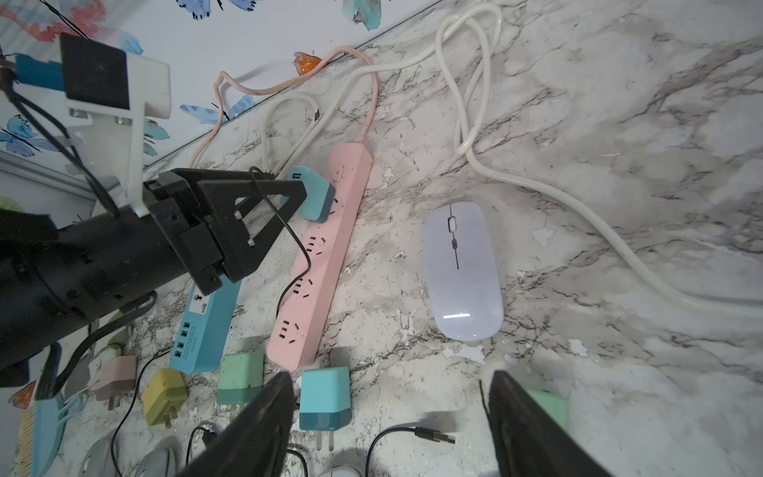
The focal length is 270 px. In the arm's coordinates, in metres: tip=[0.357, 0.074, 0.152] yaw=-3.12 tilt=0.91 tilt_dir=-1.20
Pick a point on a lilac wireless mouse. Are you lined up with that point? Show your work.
Lilac wireless mouse: at (462, 268)
Going straight down, the gripper lands at: (456, 367)
Error right in the picture ≈ 0.016 m
Error up in the picture ≈ 0.071 m
Picture right, in the arm's axes = (cos(yaw), sin(yaw)) = (cos(-3.12), sin(-3.12)) = (-1.000, -0.022)
Picture up, in the arm's axes = (-sin(yaw), cos(yaw)) = (0.022, -1.000)
Move = error right × picture right + error up × picture up = 0.016 × (-1.000, -0.022) + 0.071 × (0.022, -1.000) = (-0.014, -0.071) m
Target = tip + move = (0.357, 0.074) + (-0.014, -0.071) = (0.343, 0.003) m
Distance to move = √((-0.014)² + (-0.071)²) = 0.072 m
Lined up (within 0.02 m)? 0.072 ≥ 0.02, so no
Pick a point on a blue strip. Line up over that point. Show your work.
Blue strip: at (206, 326)
Going straight down, the gripper lands at: (456, 367)
Error right in the picture ≈ -0.277 m
Error up in the picture ≈ 0.035 m
Picture right, in the arm's axes = (cos(yaw), sin(yaw)) = (cos(-3.12), sin(-3.12)) = (-1.000, -0.022)
Picture up, in the arm's axes = (-sin(yaw), cos(yaw)) = (0.022, -1.000)
Move = error right × picture right + error up × picture up = -0.277 × (-1.000, -0.022) + 0.035 × (0.022, -1.000) = (0.278, -0.029) m
Target = tip + move = (0.357, 0.074) + (0.278, -0.029) = (0.635, 0.045) m
Distance to move = √(0.278² + (-0.029)²) = 0.280 m
Lined up before moving (within 0.02 m)? 0.280 ≥ 0.02, so no
